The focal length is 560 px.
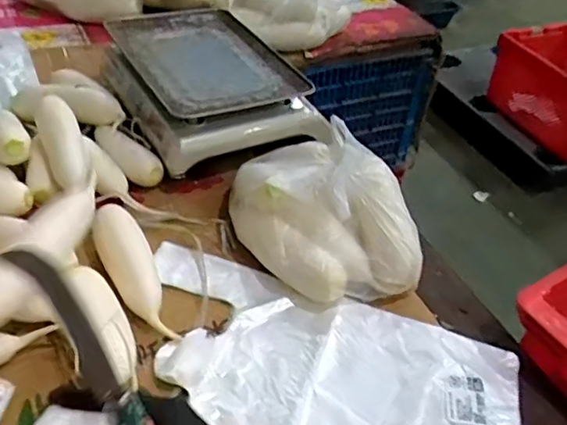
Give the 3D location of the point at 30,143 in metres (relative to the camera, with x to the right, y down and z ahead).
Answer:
(-0.364, -0.100, 0.801)

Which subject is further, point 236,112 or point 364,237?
point 236,112

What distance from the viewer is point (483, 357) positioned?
632mm

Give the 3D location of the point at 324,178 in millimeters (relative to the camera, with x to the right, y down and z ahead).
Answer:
(51, -43, 697)

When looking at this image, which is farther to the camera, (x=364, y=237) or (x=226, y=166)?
(x=226, y=166)

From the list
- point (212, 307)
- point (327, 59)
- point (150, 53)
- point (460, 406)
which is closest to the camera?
point (460, 406)

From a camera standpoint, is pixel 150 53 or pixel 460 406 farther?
pixel 150 53

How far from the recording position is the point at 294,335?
0.639 m

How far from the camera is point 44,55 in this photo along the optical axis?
108.8 centimetres

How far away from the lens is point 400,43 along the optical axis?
142.7 cm

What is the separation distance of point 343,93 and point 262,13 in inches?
11.03

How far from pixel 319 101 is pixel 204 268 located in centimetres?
77.4

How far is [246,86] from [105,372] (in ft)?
2.088

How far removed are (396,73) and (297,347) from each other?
0.979 metres

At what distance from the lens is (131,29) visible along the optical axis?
0.992 m

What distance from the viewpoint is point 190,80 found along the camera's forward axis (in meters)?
0.898

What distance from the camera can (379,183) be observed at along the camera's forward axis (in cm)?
71.9

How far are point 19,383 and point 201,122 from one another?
0.434 meters

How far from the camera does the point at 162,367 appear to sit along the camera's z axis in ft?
1.887

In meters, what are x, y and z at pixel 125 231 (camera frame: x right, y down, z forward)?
(-0.195, 0.024, 0.688)

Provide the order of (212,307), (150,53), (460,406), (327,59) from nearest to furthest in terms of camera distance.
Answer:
(460,406)
(212,307)
(150,53)
(327,59)

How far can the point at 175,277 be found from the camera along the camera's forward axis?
0.694 m

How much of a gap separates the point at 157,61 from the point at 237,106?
0.613ft
